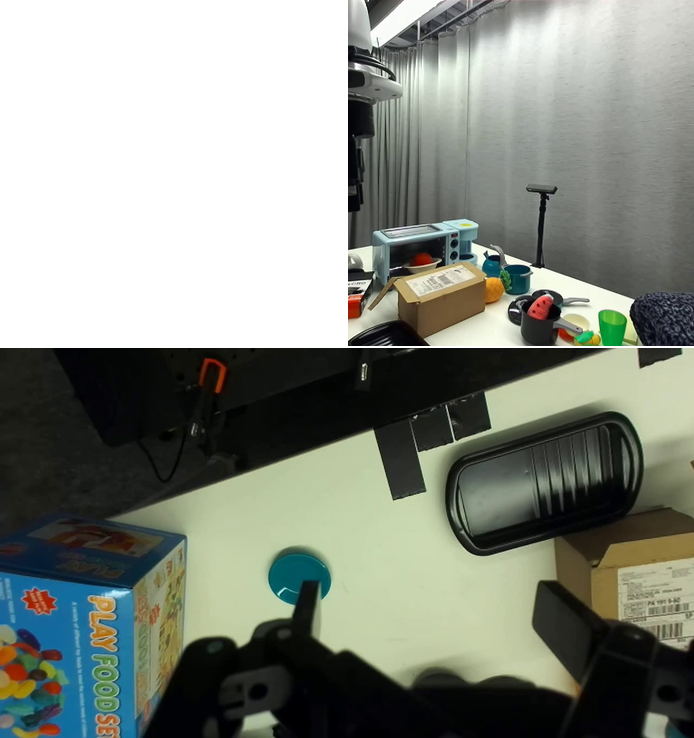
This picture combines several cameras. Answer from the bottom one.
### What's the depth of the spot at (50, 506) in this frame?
Close to 162.2 centimetres.

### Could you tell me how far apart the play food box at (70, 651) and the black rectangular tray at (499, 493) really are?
About 61.4 centimetres.

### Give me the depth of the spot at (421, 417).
About 53.8 centimetres.

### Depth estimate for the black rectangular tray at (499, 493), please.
Depth: 56.4 centimetres.

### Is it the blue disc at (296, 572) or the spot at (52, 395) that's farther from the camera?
The spot at (52, 395), by depth.

